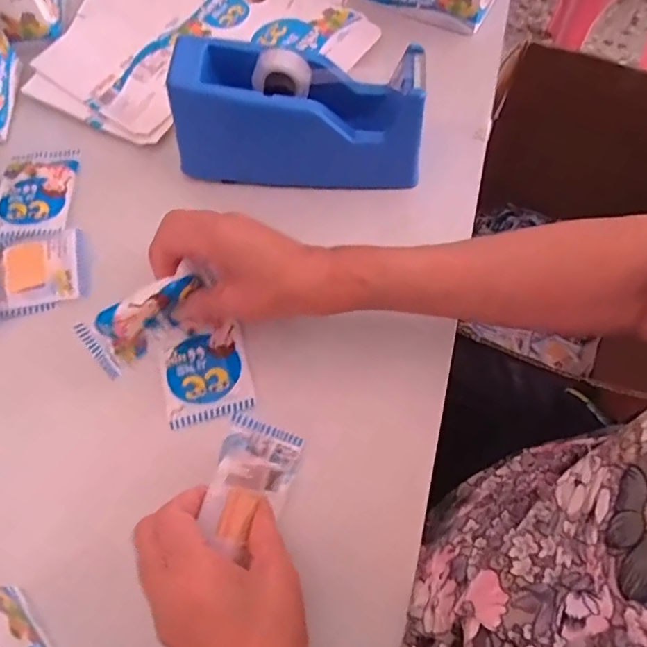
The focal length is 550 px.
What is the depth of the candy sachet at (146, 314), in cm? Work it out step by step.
Edges: (91, 356), (200, 274)
Real size ≈ 9.4 cm
Size in the image = √((200 − 91)² + (356 − 274)²) = 136 px
Depth = focal length × real size / size in the image = 550 × 9.4 / 136 = 38.0 cm
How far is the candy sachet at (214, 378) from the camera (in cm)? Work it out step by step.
Edges: (163, 388), (248, 367)
Real size ≈ 6.5 cm
Size in the image = √((248 − 163)² + (388 − 367)²) = 88 px
Depth = focal length × real size / size in the image = 550 × 6.5 / 88 = 40.6 cm
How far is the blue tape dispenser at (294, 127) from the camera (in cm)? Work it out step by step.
Edges: (171, 110), (423, 117)
Real size ≈ 20.4 cm
Size in the image = √((423 − 171)² + (117 − 110)²) = 252 px
Depth = focal length × real size / size in the image = 550 × 20.4 / 252 = 44.5 cm
